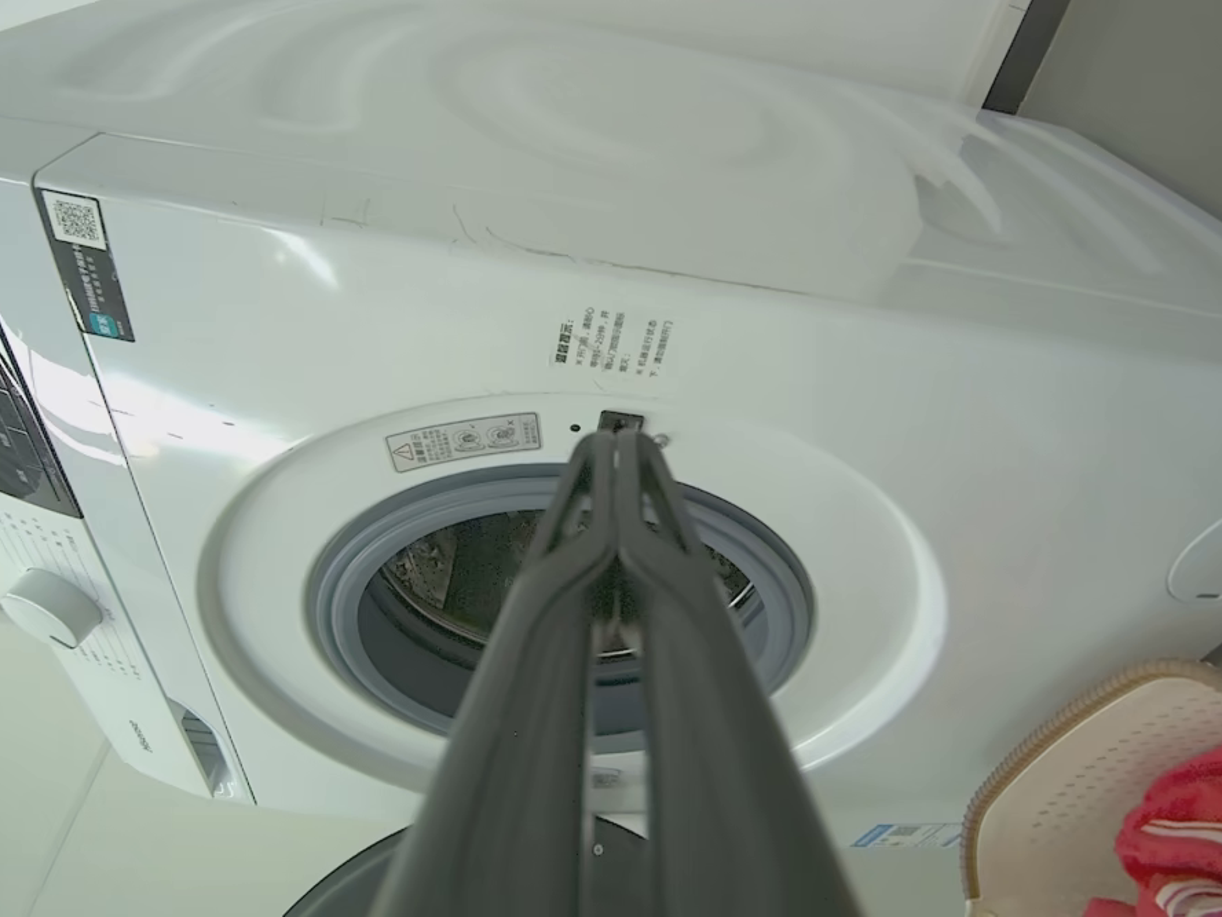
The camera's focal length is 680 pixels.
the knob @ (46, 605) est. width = 5.1 centimeters
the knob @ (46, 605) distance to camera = 41.0 centimeters
